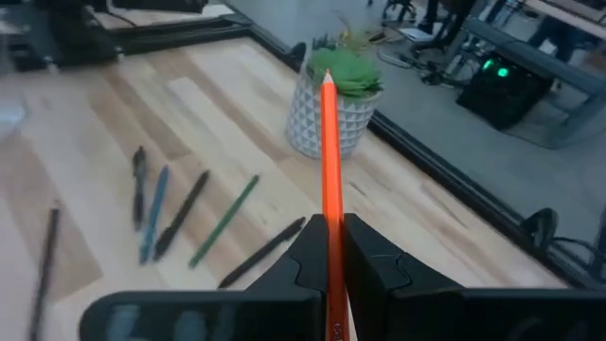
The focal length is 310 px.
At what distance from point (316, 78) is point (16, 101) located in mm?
445

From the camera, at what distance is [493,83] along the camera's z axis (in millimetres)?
2559

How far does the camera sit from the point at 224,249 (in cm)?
37.5

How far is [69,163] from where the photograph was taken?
0.406 metres

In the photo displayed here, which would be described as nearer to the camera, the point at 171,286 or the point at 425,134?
the point at 171,286

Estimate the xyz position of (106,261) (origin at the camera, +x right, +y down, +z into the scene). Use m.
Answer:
(-0.216, 0.099, 0.333)

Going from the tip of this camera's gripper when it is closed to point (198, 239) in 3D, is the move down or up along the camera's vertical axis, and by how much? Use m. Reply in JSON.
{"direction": "down", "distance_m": 0.065}

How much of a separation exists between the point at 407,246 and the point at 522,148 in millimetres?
2654

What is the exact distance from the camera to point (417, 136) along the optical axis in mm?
2268

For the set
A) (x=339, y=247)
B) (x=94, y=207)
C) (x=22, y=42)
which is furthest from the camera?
(x=22, y=42)

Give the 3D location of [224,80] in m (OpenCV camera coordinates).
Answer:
(-0.160, -0.182, 0.621)

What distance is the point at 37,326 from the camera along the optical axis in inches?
10.99

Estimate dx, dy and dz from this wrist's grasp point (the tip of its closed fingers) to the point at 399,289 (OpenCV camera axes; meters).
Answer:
(0.007, 0.004, -0.051)

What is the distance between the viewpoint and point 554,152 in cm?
256.7

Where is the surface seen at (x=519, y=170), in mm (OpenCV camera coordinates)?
(1594, -1, 2259)

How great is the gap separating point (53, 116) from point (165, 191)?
0.221 meters

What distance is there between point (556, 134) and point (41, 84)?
3.472 m

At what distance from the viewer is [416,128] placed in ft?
7.676

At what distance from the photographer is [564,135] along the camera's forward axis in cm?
264.7

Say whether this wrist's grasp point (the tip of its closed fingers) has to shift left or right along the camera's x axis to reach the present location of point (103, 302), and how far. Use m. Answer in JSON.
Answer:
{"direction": "left", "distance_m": 0.033}

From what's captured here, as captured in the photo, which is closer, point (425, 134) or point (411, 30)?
point (425, 134)

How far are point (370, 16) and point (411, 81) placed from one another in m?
1.383

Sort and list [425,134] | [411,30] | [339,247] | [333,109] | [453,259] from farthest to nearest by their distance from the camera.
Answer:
1. [411,30]
2. [425,134]
3. [453,259]
4. [333,109]
5. [339,247]

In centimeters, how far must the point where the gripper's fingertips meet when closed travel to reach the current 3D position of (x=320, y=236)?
2.5

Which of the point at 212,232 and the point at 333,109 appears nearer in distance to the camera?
the point at 333,109

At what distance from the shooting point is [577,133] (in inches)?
107.43

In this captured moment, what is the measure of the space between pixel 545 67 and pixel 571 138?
87.9cm
